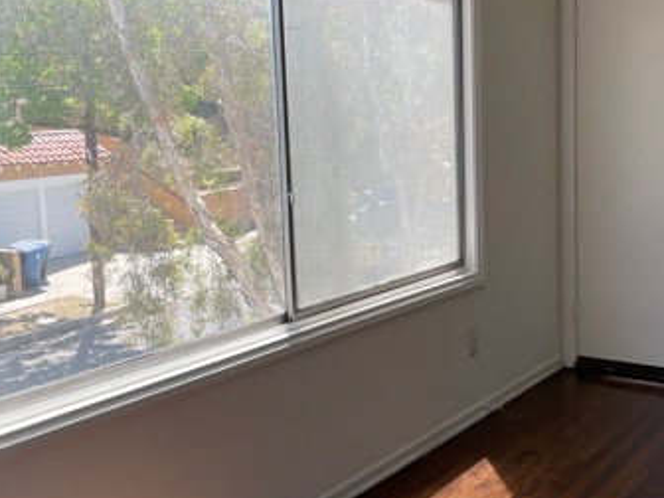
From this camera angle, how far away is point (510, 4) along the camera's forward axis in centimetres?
377

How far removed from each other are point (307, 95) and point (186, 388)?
3.33 ft

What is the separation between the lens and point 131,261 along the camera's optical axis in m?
2.39

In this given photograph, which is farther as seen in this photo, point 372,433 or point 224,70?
point 372,433

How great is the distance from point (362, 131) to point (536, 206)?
1.34 metres

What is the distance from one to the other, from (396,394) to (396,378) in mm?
59

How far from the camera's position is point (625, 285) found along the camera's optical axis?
420 cm

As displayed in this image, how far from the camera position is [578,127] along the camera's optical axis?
421 centimetres

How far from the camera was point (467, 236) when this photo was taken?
367 cm

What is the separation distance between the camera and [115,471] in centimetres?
228

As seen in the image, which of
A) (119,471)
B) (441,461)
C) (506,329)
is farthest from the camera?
(506,329)

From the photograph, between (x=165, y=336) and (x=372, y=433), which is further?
(x=372, y=433)

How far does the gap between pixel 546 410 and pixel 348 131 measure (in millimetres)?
1624

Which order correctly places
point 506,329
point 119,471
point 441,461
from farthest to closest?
point 506,329 > point 441,461 > point 119,471

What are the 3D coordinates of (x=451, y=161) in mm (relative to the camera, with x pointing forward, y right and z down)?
(3579, 491, -361)

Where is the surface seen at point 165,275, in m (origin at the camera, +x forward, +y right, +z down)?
(2.48, -0.45, 0.07)

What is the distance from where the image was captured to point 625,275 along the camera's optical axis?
4.20 m

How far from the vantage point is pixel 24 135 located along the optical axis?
2.11 m

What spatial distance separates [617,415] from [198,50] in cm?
238

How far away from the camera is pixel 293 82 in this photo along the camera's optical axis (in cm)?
279

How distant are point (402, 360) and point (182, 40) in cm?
145

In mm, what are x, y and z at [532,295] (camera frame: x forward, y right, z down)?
(4139, 953, 220)

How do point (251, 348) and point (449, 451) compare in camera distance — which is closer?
point (251, 348)
